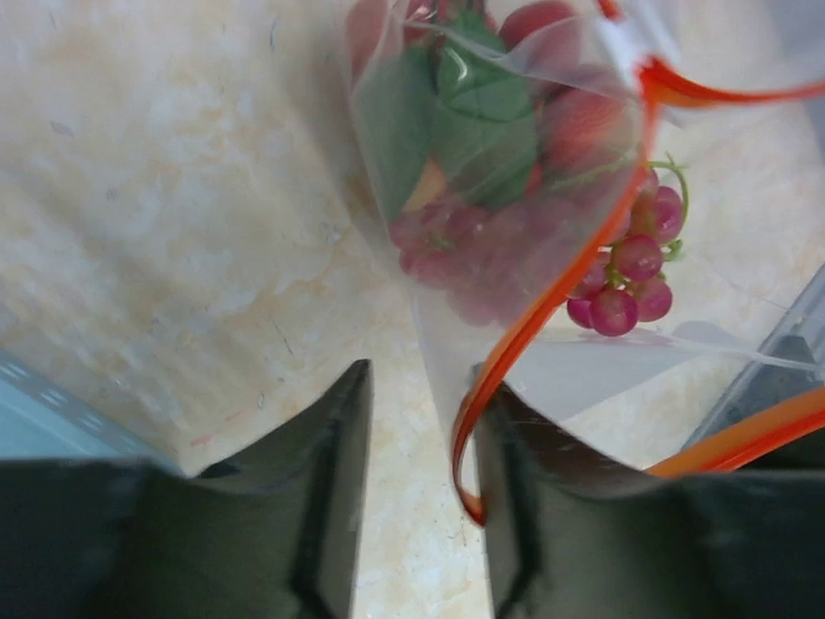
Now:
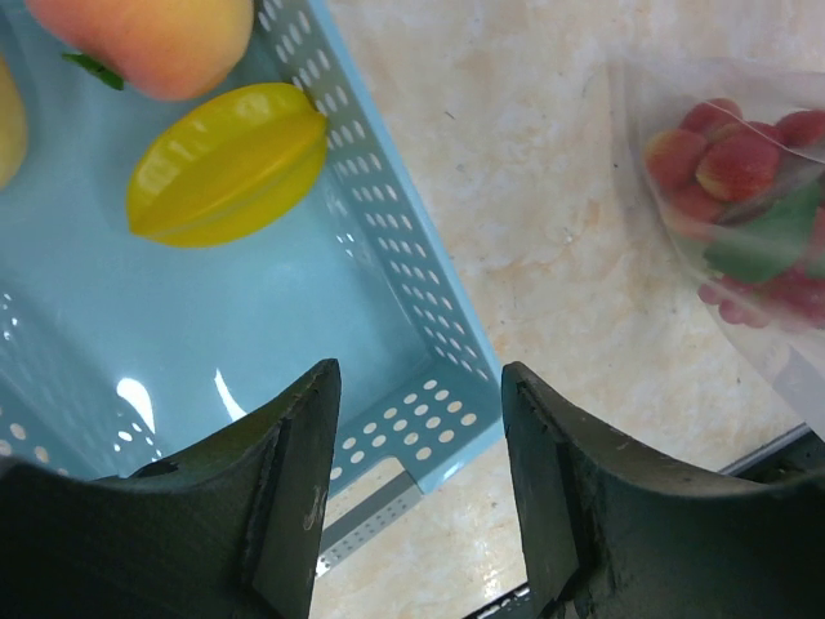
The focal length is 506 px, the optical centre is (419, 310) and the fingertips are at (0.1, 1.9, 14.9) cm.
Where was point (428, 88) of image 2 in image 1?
[5, 99]
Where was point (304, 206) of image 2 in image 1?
out of view
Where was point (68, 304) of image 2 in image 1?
out of view
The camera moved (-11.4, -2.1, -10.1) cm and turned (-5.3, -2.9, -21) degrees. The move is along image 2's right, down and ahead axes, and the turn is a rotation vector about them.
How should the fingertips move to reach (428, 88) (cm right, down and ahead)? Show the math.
Same point in image 1: (5, 99)
Lens distortion: small
Without the rotation = (5, 99) rotated by (5.3, 2.9, 21) degrees = (136, -84)
Parallax in x = 136 - 428 = -292 px
Pixels from centre = 136 - 419 = -283 px
Depth = (focal length * move right - pixels from centre * move ahead) / parallax = (506 * (-11.4) - (-283) * (-10.1)) / (-292) = (-5768.4 - 2858.3) / (-292) = -8626.7 / (-292) = 29.5 cm
Right of the camera = (x - centre x) * depth / focal length = (428 - 419) * 29.5 / 506 = 0.5 cm
Down from the camera = (y - centre y) * depth / focal length = (88 - 310) * 29.5 / 506 = -12.9 cm
From the fingertips = (right, down, depth) - fingertips = (0.5, -12.9, 29.5) - (0.1, 1.9, 14.9) = (0.4, -14.8, 14.6) cm
If I closed now, would that point be between the fingertips? no
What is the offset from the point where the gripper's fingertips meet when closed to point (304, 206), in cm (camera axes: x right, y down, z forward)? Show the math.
Same point in image 1: out of view, so can't triangulate
Depth ≈ 27.6 cm
Right of the camera = (x - centre x) * depth / focal length = (304 - 419) * 27.6 / 506 = -6.3 cm
Down from the camera = (y - centre y) * depth / focal length = (206 - 310) * 27.6 / 506 = -5.7 cm
From the fingertips = (right, down, depth) - fingertips = (-6.3, -5.7, 27.6) - (0.1, 1.9, 14.9) = (-6.4, -7.6, 12.7) cm
If I closed now, would that point be between the fingertips? no
